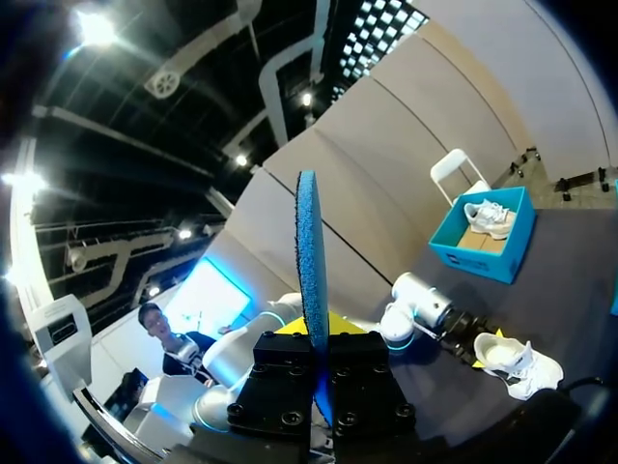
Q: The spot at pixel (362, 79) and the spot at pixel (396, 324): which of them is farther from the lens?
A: spot at pixel (362, 79)
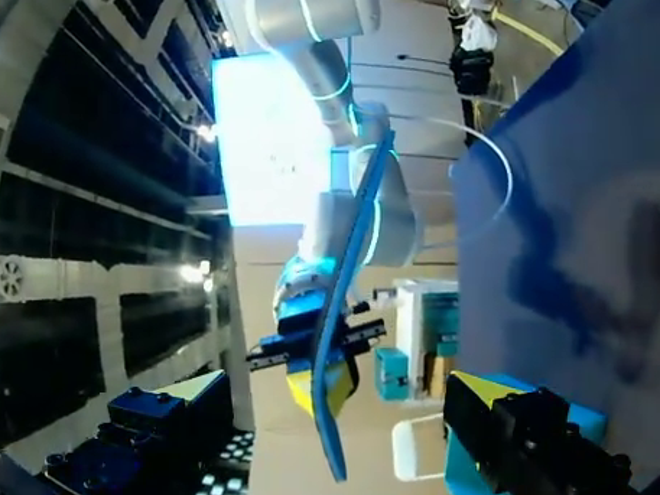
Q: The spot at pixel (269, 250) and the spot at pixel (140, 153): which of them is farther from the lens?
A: spot at pixel (140, 153)
